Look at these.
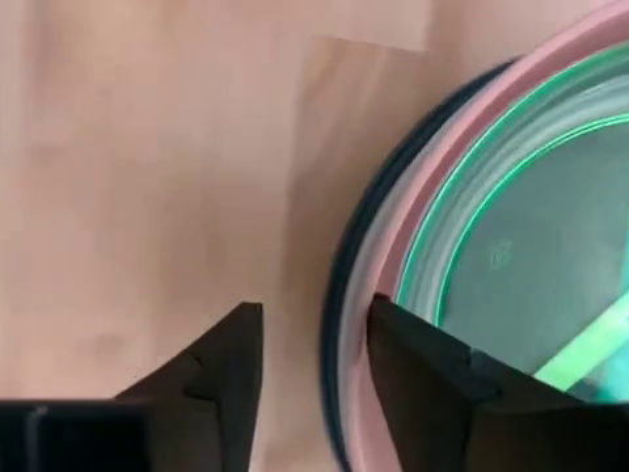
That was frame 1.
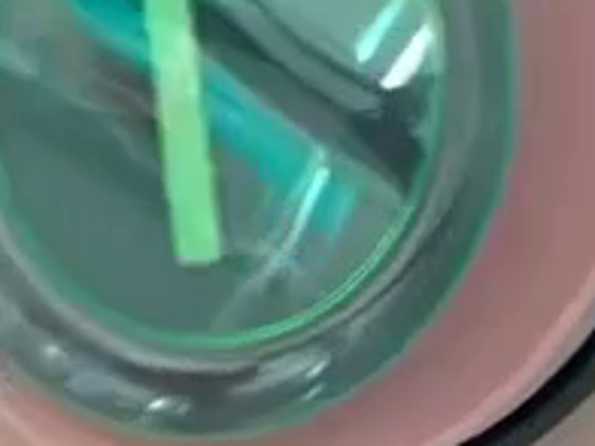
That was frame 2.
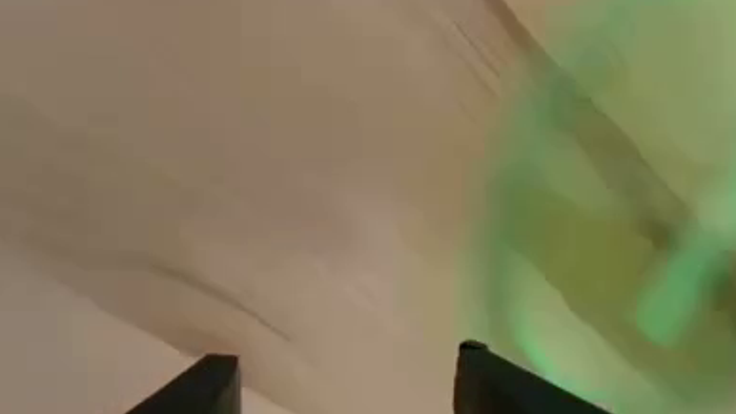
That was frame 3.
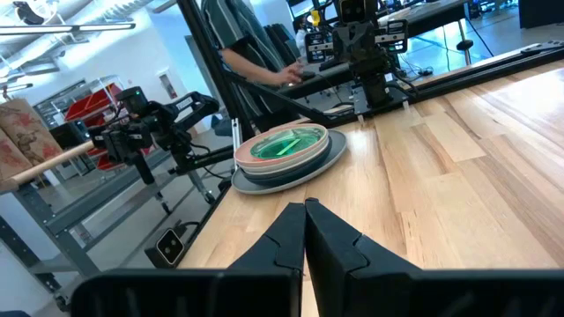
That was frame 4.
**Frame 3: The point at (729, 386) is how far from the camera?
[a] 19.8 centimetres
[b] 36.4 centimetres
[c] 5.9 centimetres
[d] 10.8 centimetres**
a

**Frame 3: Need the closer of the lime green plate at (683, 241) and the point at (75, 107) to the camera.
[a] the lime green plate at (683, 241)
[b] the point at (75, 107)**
b

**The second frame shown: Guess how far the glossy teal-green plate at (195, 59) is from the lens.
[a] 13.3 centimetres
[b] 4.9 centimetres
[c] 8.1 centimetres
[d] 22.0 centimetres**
d

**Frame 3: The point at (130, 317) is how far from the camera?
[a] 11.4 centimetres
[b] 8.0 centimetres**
a

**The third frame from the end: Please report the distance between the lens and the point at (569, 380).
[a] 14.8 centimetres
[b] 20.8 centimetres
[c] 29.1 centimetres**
b

